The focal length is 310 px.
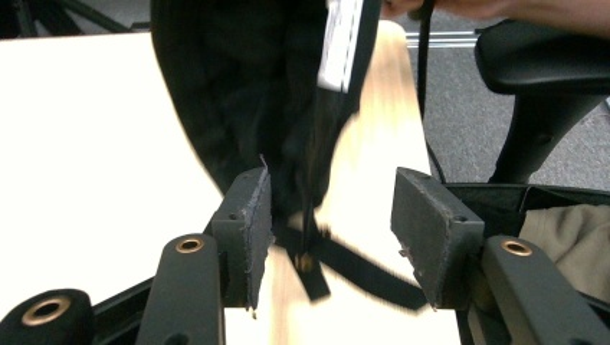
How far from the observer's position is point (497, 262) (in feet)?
0.20

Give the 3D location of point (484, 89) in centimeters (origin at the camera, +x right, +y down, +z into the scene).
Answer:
(64.5, -29.4, 110.5)

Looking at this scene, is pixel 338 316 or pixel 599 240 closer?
pixel 338 316

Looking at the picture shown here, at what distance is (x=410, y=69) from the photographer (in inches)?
13.24

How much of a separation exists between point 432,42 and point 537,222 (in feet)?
3.57

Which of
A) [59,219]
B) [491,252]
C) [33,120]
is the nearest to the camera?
[491,252]

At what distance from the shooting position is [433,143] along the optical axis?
101.6 cm

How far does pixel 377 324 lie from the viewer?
0.23 metres

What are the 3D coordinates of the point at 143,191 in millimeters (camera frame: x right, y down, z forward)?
(-149, 19, 288)

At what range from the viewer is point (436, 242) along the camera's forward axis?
75 millimetres

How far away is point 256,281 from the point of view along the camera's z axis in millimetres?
80

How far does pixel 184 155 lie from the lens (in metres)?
0.30

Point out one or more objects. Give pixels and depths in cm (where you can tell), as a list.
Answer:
- black strap (346, 265)
- cap (238, 92)
- black chair (531, 71): 29.3 cm

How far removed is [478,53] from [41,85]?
19.71 inches

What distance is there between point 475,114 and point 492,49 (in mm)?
843

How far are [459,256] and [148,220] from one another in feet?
0.88

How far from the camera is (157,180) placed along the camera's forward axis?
11.55 inches

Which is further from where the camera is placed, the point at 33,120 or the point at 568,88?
the point at 33,120
